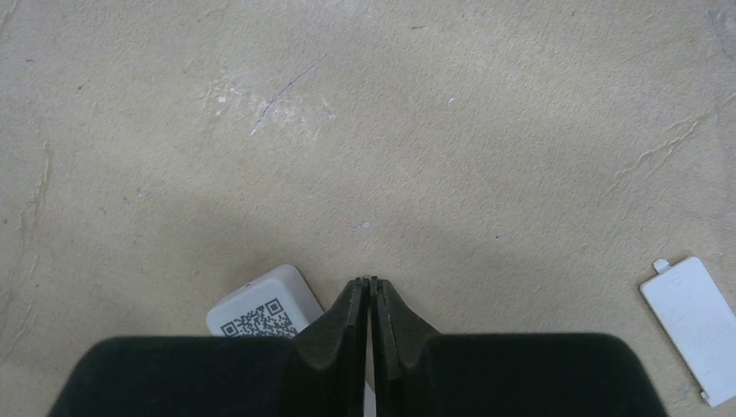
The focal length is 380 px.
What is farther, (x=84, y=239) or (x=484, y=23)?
(x=84, y=239)

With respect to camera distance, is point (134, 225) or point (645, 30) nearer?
point (645, 30)

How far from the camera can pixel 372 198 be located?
0.487 ft

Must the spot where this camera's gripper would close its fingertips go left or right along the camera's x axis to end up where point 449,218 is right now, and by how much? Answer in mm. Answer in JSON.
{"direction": "right", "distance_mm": 31}

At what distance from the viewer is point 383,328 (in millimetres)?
91

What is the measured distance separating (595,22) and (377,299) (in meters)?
0.124

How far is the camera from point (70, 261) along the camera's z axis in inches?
6.30

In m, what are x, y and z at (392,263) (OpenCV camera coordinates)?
(0.007, 0.020, 0.152)

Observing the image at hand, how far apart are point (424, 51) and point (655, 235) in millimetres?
114

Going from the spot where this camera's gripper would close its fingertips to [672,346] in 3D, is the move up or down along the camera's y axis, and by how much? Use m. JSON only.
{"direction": "down", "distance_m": 0.028}

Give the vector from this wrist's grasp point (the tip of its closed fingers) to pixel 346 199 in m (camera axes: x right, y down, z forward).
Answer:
(-0.009, -0.032, 0.001)

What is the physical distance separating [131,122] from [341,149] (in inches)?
3.35

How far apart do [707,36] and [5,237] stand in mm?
287

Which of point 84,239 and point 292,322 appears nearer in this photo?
point 292,322

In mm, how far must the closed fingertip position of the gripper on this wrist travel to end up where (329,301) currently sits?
22

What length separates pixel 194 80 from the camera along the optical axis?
14.5cm

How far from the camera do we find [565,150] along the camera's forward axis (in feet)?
0.464

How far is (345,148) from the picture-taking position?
0.146 meters

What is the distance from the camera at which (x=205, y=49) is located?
0.468 ft

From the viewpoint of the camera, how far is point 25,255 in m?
0.161

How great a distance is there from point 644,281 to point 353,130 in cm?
12.9

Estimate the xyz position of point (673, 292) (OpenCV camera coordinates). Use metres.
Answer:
(0.116, 0.030, 0.144)

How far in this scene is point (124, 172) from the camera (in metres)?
0.152

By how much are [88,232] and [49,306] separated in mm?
41

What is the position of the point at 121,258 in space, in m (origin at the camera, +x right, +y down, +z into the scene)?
(-0.108, 0.019, 0.159)
